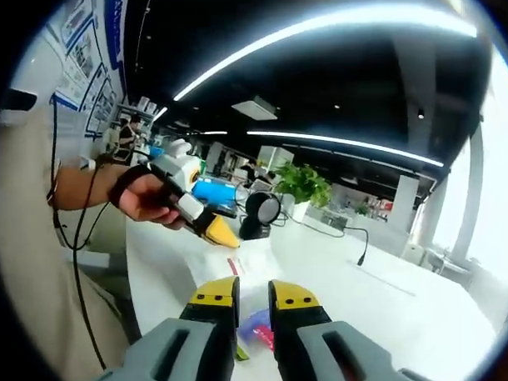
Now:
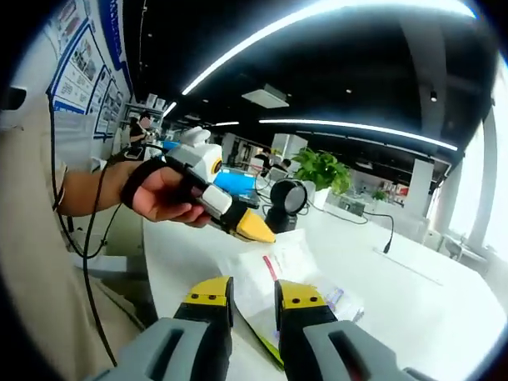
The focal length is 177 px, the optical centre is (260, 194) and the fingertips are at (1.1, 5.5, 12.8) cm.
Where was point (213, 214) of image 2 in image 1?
[187, 219]
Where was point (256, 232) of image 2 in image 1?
[222, 237]
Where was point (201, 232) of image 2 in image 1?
[177, 234]
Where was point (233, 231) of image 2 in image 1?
[203, 235]
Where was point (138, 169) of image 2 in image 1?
[126, 173]
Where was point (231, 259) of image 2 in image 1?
[200, 260]
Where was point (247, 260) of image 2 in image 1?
[213, 261]
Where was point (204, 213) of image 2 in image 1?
[179, 217]
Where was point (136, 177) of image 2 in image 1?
[124, 180]
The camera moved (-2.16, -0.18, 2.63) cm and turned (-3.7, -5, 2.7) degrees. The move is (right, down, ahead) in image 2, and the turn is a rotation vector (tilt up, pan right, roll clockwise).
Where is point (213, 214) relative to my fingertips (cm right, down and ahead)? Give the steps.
Same point in image 1: (187, 219)
Lens distortion: small
With the camera's turn undone = (187, 219) rotated by (3.7, 5, -2.7) degrees = (206, 210)
Shift in x = 206 - 213 = -7 px, too small to triangulate
Estimated depth ~ 21.4 cm
Right of the camera ~ -5.9 cm
Down from the camera ~ 2.5 cm
From the fingertips = (right, down, depth) - fingertips = (-5.9, 2.5, 21.4) - (1.1, 5.5, 12.8) = (-7.0, -3.0, 8.6) cm
Is that point where the fingertips would close? no
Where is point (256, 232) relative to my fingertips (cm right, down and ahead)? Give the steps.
Same point in image 1: (222, 237)
Lens distortion: small
With the camera's turn undone = (222, 237) rotated by (3.7, 5, -2.7) degrees = (240, 226)
Shift in x = 240 - 256 = -16 px
Pixels from centre = 240 - 260 = -20 px
Depth = (focal length * move right - pixels from centre * move ahead) / shift = (177 * (-2.16) - (-20) * 2.63) / (-16) = (-382.32 - (-52.6)) / (-16) = -329.72 / (-16) = 20.6 cm
Right of the camera ~ -0.6 cm
Down from the camera ~ 4.5 cm
From the fingertips = (right, down, depth) - fingertips = (-0.6, 4.5, 20.6) - (1.1, 5.5, 12.8) = (-1.7, -1.0, 7.8) cm
Is that point where the fingertips would close? no
